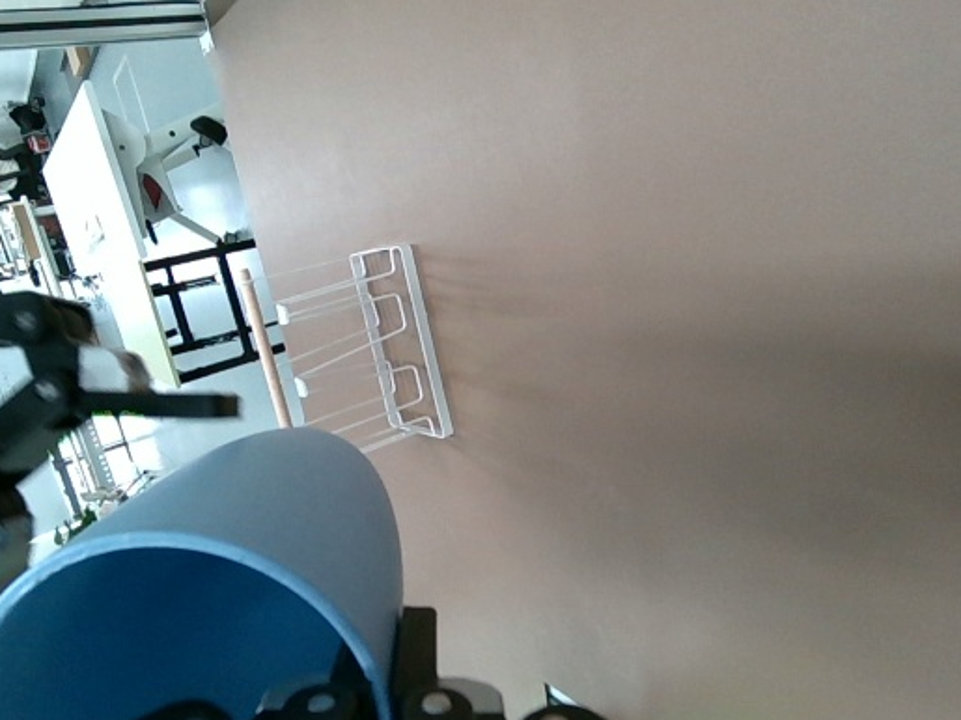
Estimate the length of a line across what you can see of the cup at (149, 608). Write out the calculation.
Real size ≈ 7.0 cm
Endpoints: (2, 593), (394, 634)
Size in the image = √((394 − 2)² + (634 − 593)²) = 394 px
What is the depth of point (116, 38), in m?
1.019
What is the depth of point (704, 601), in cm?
58.0
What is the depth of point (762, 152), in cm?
42.8
